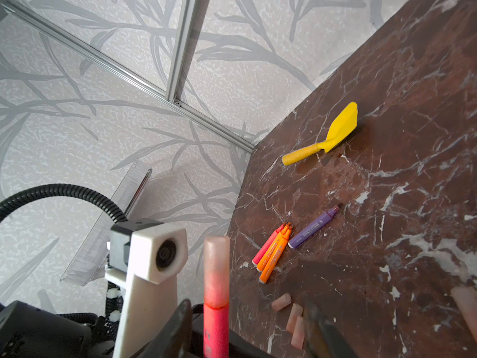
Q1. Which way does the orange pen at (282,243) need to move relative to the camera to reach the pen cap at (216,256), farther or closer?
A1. closer

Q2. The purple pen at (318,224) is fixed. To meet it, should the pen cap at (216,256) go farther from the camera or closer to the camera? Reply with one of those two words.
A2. farther

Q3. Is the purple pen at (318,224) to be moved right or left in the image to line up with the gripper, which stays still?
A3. left

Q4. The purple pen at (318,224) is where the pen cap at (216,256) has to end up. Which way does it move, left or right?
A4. right

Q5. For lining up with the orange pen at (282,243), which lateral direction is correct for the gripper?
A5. right

